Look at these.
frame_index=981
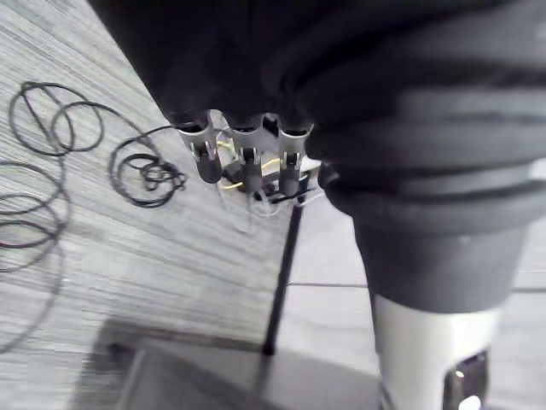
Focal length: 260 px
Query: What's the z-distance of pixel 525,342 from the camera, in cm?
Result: Approximately 43.1 cm.
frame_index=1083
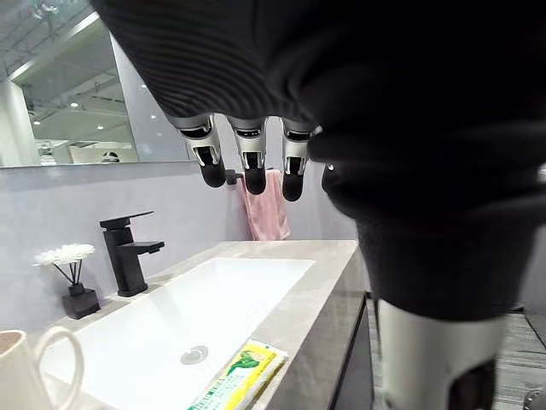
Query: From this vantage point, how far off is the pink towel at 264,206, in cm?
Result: It's about 107.9 cm away.
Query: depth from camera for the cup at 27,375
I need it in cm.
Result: Looks like 18.6 cm.
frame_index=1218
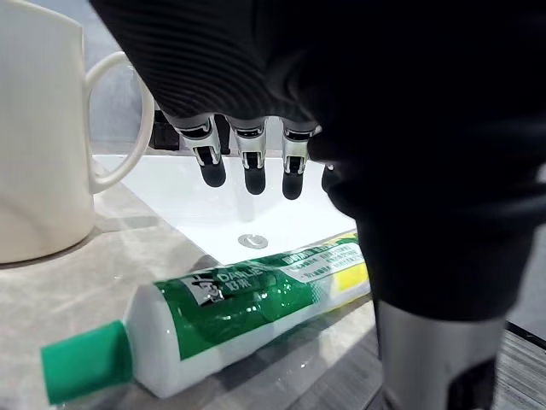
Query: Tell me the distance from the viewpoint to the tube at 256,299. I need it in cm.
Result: Its depth is about 9.7 cm.
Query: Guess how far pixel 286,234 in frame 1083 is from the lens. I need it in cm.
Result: 115.5 cm.
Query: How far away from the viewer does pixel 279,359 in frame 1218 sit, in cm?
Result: Close to 10.5 cm.
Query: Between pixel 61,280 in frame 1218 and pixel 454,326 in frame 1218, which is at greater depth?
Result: Pixel 61,280 in frame 1218 is further.
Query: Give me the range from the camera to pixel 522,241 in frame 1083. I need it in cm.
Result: Depth: 4.5 cm.
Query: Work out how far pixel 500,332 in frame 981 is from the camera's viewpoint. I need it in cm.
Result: Looks like 46.0 cm.
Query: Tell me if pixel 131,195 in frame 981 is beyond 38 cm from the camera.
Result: Yes.
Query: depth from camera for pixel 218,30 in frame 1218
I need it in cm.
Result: Its depth is about 5.0 cm.
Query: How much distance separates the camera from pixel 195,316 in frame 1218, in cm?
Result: That's 8.0 cm.
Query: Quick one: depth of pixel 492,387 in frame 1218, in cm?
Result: It's roughly 5.4 cm from the lens.
